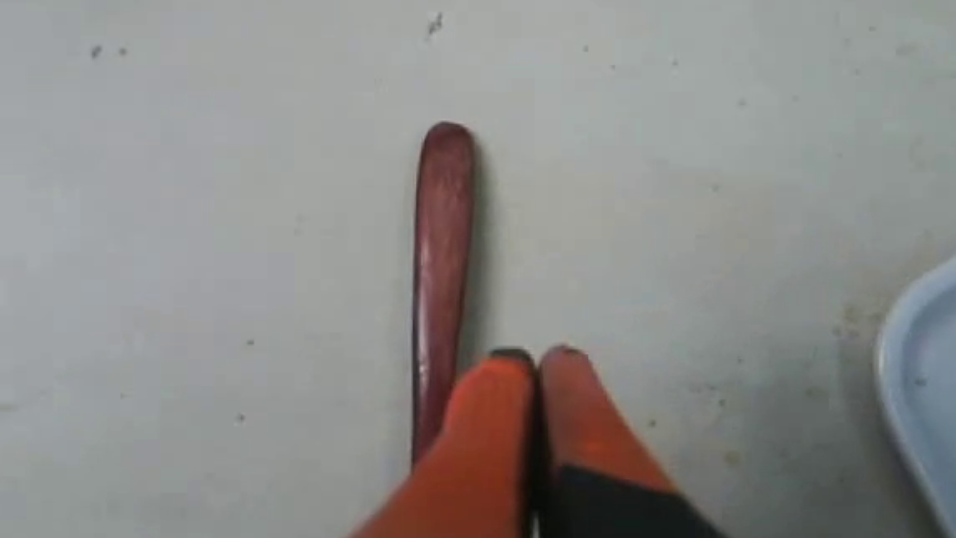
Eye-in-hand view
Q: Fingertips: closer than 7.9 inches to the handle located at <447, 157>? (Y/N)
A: Y
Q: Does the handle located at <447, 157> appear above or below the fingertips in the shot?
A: above
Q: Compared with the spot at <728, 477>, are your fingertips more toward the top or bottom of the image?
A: top
